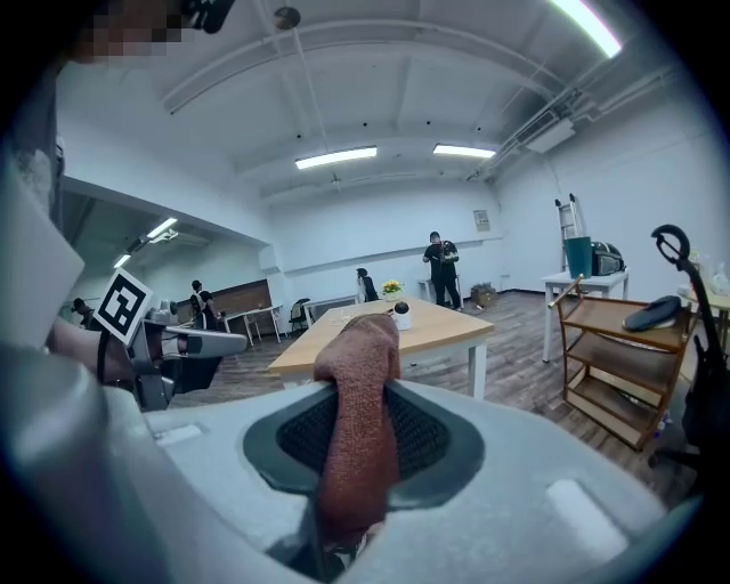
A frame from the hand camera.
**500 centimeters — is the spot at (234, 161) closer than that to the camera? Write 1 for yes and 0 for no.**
1

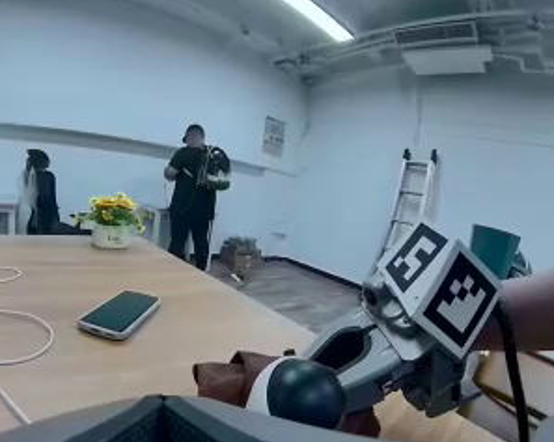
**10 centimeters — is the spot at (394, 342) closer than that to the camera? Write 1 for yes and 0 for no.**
0

